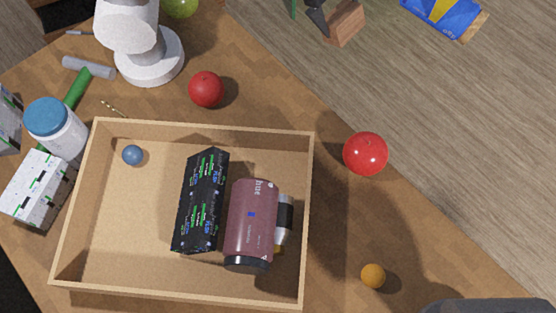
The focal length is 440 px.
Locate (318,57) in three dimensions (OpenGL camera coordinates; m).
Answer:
(0.175, 0.437, -1.955)

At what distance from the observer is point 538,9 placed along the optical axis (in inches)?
80.02

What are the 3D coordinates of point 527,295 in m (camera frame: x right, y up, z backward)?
(0.410, -0.229, -0.723)

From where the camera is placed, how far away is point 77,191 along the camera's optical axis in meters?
0.736

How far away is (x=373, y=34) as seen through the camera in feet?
6.552

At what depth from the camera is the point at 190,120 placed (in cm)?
87.3

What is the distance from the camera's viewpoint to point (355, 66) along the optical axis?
1929 millimetres

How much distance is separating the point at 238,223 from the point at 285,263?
0.450 feet

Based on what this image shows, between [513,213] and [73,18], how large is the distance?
192.5 cm

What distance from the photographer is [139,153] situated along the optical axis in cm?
80.9

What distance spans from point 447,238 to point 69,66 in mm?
815

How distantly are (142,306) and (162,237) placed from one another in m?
0.121

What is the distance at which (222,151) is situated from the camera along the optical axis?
760mm

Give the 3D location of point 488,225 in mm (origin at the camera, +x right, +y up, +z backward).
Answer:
(775, -254, -1628)

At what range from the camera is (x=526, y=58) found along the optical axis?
1924mm

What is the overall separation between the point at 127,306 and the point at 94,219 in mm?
171

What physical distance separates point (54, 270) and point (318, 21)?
61.3 centimetres

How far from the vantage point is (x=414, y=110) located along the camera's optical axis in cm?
183.3
